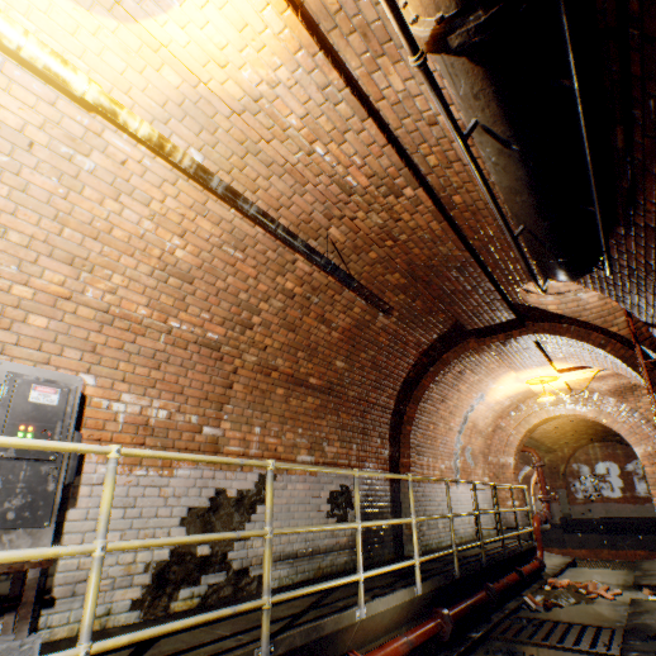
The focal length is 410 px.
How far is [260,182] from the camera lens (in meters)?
3.94

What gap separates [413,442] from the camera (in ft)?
25.7

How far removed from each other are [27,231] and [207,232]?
1.42 metres

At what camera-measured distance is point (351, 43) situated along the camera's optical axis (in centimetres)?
290

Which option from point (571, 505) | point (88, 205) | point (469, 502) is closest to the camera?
point (88, 205)

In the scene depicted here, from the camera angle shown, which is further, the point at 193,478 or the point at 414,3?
the point at 193,478

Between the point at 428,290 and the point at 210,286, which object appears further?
the point at 428,290

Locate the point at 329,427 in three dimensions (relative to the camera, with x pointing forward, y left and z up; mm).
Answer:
(6146, -34, -1556)

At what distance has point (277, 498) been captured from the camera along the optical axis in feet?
16.3

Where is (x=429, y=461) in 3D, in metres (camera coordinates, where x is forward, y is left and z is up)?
(8.79, -2.28, -3.01)

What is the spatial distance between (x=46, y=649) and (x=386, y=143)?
15.1 ft

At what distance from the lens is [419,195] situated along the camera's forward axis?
410cm

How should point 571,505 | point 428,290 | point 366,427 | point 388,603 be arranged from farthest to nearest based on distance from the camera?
1. point 571,505
2. point 366,427
3. point 428,290
4. point 388,603

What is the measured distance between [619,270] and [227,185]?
12.5 feet

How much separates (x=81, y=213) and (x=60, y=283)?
0.59m

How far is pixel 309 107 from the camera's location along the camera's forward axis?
3.23m

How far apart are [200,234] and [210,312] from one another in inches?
33.0

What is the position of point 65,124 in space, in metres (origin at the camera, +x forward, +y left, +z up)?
(3.06, 1.88, 1.44)

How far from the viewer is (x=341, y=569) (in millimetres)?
5601

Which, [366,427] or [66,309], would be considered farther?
[366,427]

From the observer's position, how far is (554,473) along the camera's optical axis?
23.3 meters

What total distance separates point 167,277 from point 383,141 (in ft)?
7.68

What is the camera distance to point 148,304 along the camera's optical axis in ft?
13.0
